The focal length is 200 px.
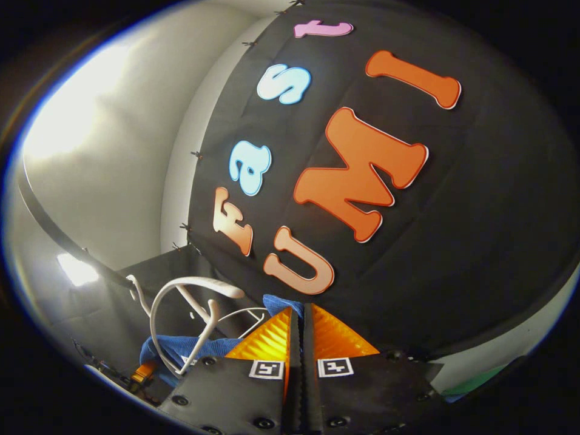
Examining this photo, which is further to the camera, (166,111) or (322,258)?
(166,111)

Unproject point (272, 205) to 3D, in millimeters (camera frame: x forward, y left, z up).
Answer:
(756, 70, 54)

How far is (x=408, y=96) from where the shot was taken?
38.3 cm

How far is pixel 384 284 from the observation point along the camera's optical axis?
0.586 meters

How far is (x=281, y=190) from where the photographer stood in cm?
71.7

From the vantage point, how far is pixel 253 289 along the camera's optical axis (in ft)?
3.079

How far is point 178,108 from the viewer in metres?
1.539

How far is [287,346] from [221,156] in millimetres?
1009

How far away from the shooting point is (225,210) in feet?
3.073

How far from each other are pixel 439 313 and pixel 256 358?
788mm

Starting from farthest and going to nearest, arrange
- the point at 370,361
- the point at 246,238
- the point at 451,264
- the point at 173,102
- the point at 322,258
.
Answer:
the point at 173,102 → the point at 246,238 → the point at 322,258 → the point at 451,264 → the point at 370,361

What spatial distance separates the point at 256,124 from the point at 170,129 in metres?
1.694

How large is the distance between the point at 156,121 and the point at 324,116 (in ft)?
6.439

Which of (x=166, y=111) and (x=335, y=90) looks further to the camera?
(x=166, y=111)

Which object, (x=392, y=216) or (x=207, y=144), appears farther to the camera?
(x=207, y=144)

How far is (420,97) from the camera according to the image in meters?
0.360

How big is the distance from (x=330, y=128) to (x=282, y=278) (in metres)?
0.701

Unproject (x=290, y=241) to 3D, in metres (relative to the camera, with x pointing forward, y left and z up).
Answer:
(0.737, -0.001, -0.106)

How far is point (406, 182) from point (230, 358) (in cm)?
57.7

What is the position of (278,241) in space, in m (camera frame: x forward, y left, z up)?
(0.770, 0.045, -0.110)

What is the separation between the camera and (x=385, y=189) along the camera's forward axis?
0.512m

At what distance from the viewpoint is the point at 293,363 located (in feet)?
0.215

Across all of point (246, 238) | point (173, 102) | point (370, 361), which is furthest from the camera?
point (173, 102)
